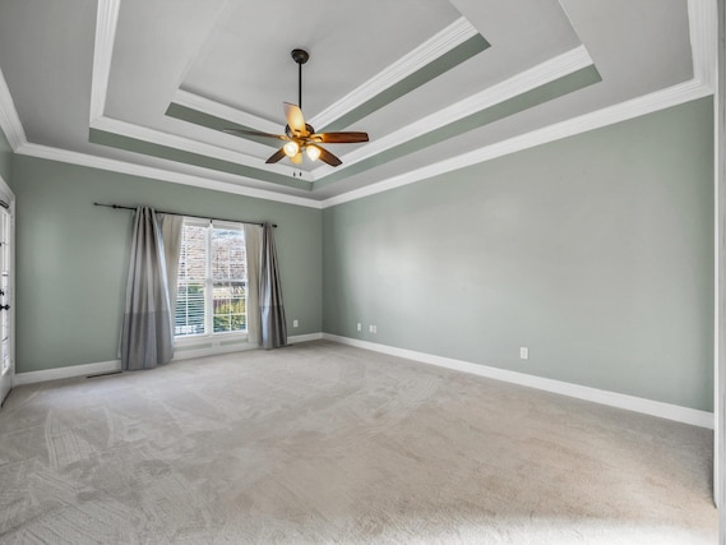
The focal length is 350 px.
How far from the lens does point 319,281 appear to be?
6.67m

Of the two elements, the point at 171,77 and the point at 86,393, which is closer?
the point at 171,77

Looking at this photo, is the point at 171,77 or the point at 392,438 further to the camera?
the point at 171,77

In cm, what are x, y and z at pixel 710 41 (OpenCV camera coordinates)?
(226, -150, 218)

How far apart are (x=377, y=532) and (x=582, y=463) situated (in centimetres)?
144

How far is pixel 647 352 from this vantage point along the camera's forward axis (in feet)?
9.66

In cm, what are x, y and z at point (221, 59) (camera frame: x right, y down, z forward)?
(-128, -194, 325)

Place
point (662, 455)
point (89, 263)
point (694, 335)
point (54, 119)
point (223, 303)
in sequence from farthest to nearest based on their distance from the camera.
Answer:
point (223, 303), point (89, 263), point (54, 119), point (694, 335), point (662, 455)

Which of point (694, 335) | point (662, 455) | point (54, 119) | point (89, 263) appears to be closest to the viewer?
point (662, 455)

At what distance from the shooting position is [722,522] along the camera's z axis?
1345mm

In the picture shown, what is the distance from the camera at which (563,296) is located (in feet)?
11.3

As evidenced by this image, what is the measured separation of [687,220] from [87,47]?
4.72 meters

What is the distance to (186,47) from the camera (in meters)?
2.74

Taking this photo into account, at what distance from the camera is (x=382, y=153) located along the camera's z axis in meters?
4.59

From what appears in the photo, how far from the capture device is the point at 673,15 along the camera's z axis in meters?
2.10

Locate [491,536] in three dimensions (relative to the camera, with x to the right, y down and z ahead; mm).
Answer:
(612, 1246, 1630)

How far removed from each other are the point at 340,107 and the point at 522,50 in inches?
77.2

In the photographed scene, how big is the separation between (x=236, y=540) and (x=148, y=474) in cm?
91

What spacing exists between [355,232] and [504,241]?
2.68 meters

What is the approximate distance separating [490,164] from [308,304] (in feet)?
12.9

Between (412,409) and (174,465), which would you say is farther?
(412,409)

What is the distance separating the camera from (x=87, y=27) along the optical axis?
235cm

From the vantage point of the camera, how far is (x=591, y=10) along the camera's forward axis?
6.94ft
